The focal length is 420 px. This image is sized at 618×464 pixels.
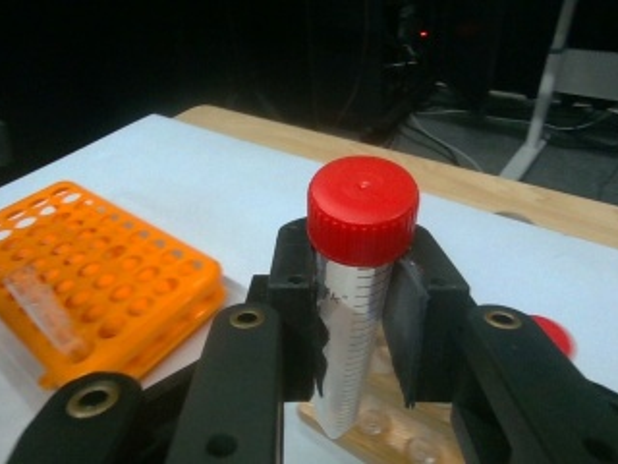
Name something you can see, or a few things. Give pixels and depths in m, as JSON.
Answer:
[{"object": "tube", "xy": [354, 327], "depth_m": 0.086}]

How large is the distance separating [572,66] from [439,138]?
0.54m

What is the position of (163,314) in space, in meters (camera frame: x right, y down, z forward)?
(-0.097, 0.055, 0.280)

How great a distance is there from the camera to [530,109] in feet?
6.42

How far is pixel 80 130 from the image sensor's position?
1193 mm

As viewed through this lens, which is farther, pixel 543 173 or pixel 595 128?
pixel 595 128

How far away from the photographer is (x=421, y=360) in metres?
0.08

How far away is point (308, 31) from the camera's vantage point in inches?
59.64

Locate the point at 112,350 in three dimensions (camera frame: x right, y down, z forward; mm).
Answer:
(-121, 74, 259)

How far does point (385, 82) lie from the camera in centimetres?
171.9

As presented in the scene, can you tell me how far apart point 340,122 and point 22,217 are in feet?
4.65

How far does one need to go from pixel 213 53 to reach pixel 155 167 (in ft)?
4.06

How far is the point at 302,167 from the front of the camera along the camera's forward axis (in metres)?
0.50

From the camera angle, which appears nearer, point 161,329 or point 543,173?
point 161,329

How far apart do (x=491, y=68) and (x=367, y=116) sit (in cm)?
48.3

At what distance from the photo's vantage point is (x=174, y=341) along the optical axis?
0.983ft

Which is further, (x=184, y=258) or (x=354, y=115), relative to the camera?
(x=354, y=115)

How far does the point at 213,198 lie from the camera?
0.47 m
